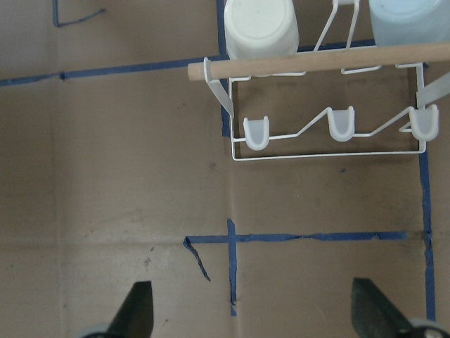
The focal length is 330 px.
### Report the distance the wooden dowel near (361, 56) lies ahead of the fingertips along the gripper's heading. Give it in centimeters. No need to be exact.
10 centimeters

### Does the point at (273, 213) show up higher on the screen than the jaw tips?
yes

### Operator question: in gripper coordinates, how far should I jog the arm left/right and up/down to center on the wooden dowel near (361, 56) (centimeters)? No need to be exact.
right: 9 centimeters, up: 13 centimeters

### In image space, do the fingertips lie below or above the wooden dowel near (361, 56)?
below

